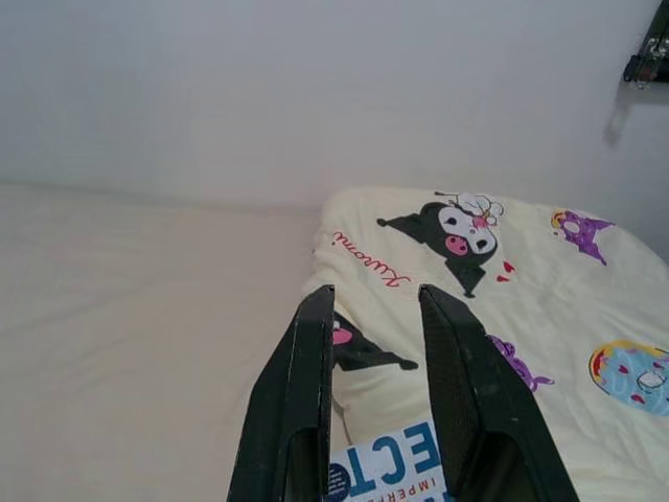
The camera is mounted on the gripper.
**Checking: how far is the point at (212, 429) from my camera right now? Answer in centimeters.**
Somewhere near 50.3 centimeters.

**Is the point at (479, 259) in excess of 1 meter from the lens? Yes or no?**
No

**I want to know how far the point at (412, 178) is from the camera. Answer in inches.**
About 35.2 inches from the camera.

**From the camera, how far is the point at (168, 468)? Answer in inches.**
18.1 inches or so.

